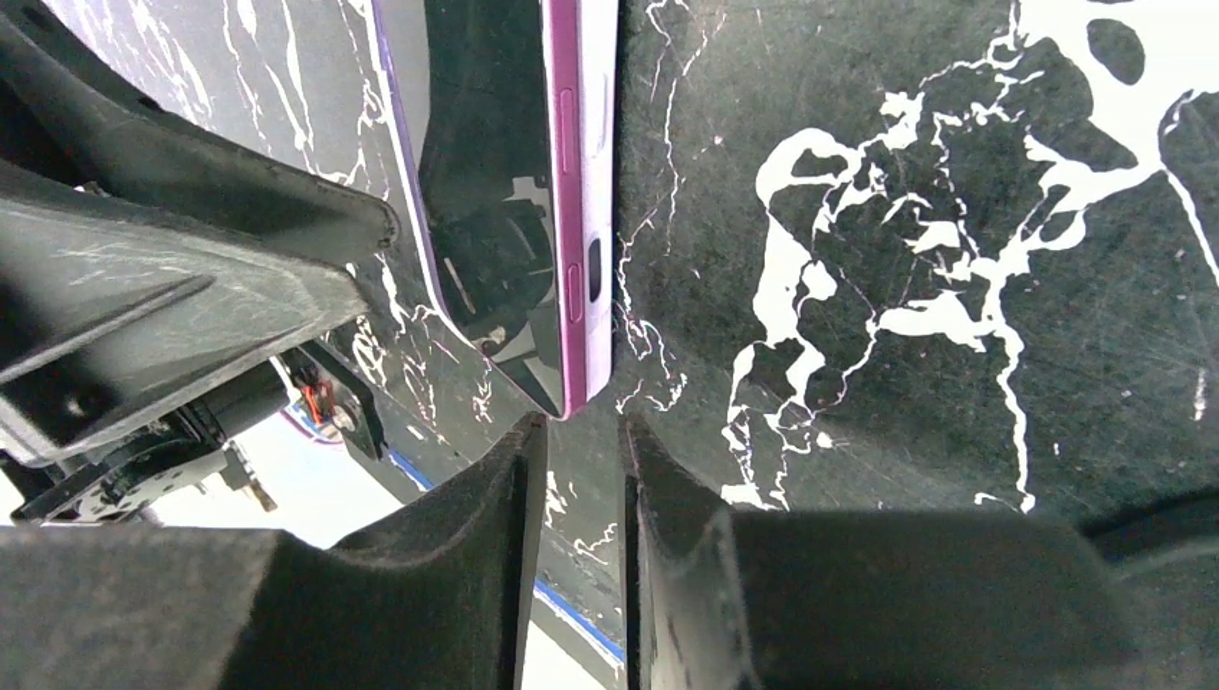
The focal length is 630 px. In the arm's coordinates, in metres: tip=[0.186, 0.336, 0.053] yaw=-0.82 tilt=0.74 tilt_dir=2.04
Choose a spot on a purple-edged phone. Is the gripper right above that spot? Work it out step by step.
Purple-edged phone: at (496, 65)
Spot straight below the gripper: (669, 350)
Error right in the image ≈ -0.043 m
Error up in the image ≈ 0.069 m
Image right, in the arm's axes = (cos(yaw), sin(yaw)) = (cos(-0.82), sin(-0.82)) = (0.682, -0.731)
Image up, in the arm's axes = (-sin(yaw), cos(yaw)) = (0.731, 0.682)
Move = error right × image right + error up × image up = -0.043 × (0.682, -0.731) + 0.069 × (0.731, 0.682) = (0.021, 0.078) m
Goal = tip + move = (0.186, 0.336) + (0.021, 0.078) = (0.207, 0.414) m
Length of the move = √(0.021² + 0.078²) = 0.081 m
Lined up (within 0.02 m)? 0.081 ≥ 0.02, so no
